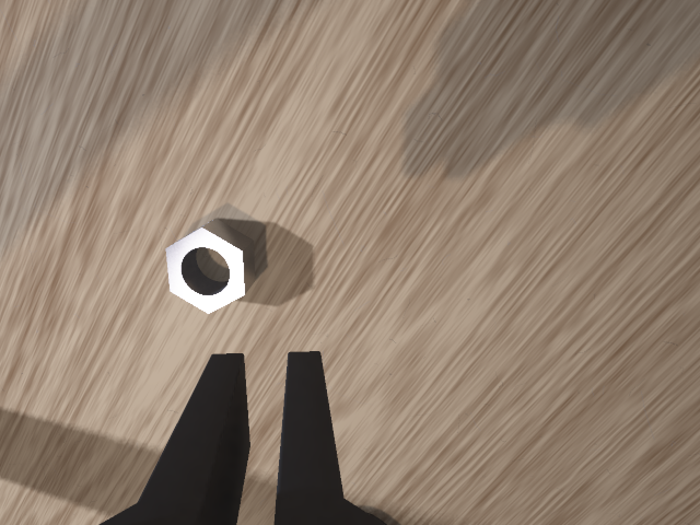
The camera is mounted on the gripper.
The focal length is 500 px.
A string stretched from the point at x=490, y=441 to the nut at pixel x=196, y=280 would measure 150 millimeters.
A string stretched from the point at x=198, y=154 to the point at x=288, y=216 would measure 45 millimeters.
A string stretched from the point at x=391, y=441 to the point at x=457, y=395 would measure 39 millimeters.
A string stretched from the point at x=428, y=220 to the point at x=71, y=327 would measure 174 millimeters.
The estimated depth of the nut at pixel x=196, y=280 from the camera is 210 millimeters.
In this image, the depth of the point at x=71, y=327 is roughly 232 millimeters.
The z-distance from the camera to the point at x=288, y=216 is 207 millimeters.
